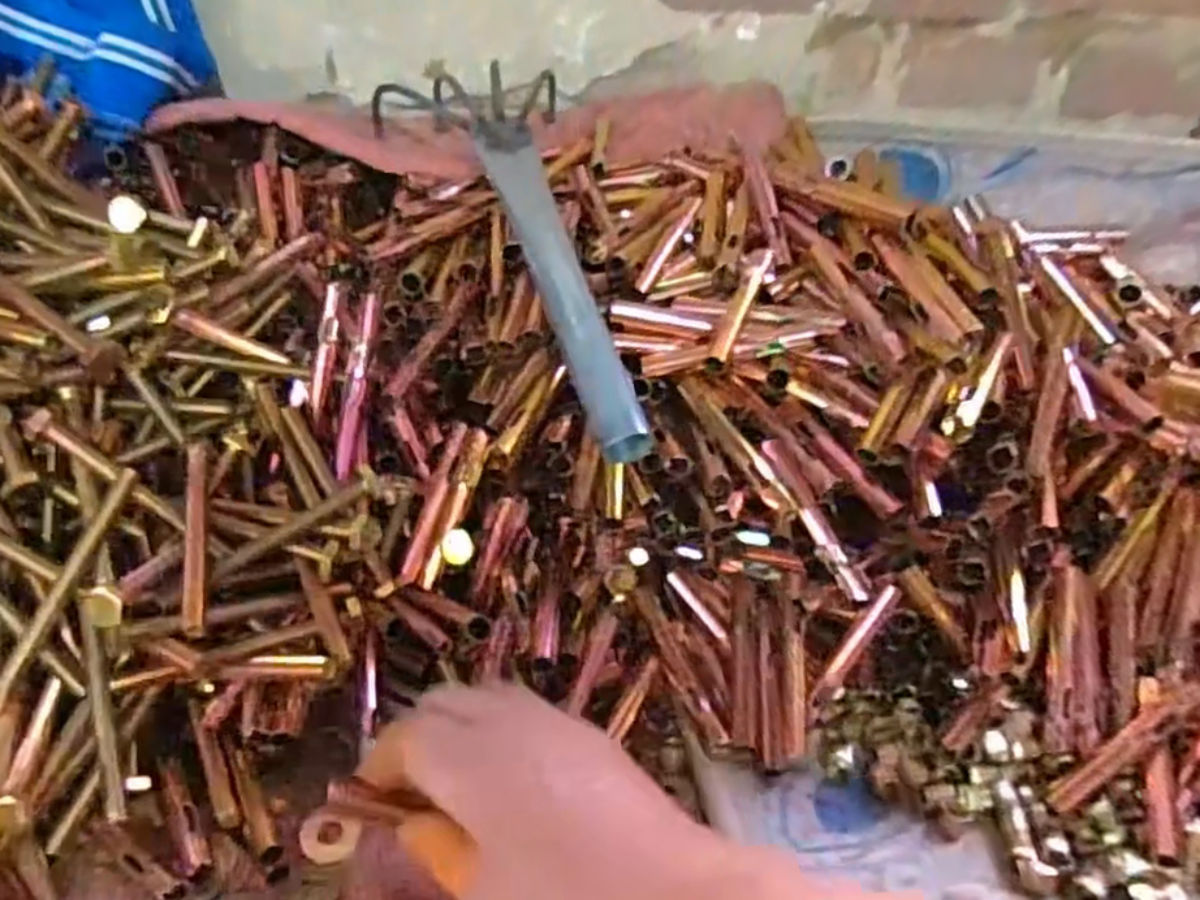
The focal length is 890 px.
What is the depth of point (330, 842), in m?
0.370
